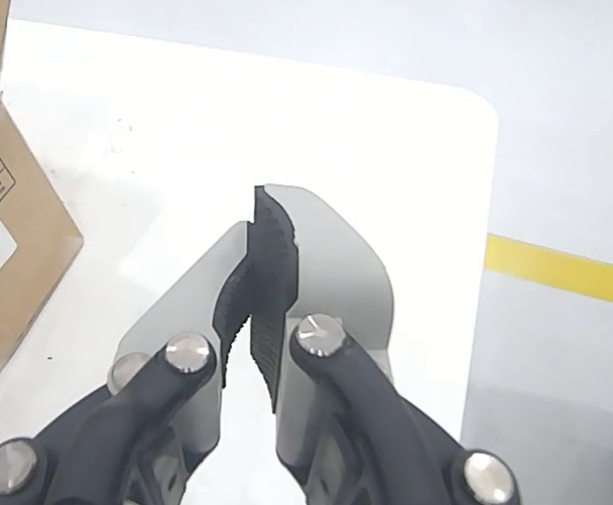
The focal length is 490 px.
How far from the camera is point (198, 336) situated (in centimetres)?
8.9

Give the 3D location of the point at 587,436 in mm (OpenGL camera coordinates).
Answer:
(525, -350, -955)

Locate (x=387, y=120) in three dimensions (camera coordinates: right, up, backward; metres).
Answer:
(0.079, 0.134, -0.500)

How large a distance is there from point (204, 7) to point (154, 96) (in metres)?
1.535

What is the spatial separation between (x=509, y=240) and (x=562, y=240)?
0.127 meters

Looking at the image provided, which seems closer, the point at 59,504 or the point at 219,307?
the point at 59,504

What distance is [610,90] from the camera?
1.522 metres

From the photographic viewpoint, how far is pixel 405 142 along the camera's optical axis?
1.585 feet

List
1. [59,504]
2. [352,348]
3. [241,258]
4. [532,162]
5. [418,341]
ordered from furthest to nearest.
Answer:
[532,162] > [418,341] > [241,258] > [352,348] > [59,504]

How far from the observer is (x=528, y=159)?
1.349m

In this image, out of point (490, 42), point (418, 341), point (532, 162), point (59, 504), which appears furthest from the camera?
point (490, 42)

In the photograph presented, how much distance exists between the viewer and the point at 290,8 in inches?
71.09

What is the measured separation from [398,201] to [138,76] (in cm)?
35.1

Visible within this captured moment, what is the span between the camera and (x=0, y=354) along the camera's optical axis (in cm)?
34.5

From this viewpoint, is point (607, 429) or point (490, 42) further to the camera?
point (490, 42)

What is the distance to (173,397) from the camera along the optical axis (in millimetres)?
79

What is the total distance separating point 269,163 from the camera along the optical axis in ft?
1.575

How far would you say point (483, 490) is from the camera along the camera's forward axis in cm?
7.3

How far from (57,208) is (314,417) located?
1.141 ft

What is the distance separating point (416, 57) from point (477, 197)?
1334 mm

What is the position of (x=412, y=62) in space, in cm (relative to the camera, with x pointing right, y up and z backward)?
(34.1, 62.0, -159.9)

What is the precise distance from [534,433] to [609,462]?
0.139 meters

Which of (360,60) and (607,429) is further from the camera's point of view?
(360,60)
